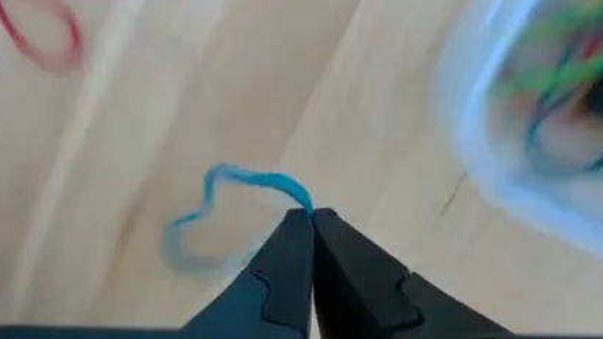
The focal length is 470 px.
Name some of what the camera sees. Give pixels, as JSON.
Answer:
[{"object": "blue rubber band", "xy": [216, 201]}]

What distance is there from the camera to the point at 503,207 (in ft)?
0.693

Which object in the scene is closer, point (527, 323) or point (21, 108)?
point (21, 108)

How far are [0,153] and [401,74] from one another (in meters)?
0.185

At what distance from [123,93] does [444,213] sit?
0.150 meters

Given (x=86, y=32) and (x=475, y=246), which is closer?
(x=86, y=32)

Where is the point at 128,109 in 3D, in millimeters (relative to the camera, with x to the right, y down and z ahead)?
(-77, -27, 202)

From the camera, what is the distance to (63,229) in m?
0.216

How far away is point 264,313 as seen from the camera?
6.2 cm

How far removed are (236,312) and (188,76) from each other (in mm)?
155

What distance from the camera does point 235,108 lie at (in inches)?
7.95

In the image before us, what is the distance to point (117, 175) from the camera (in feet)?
0.688

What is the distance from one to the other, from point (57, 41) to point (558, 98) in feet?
0.693

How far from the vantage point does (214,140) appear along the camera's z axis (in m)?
0.205

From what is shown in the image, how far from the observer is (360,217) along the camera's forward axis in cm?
21.3

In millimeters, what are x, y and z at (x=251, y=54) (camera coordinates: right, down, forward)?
(-22, -49, 196)

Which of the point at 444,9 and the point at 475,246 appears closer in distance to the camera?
the point at 444,9

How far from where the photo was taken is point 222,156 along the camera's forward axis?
0.207 m
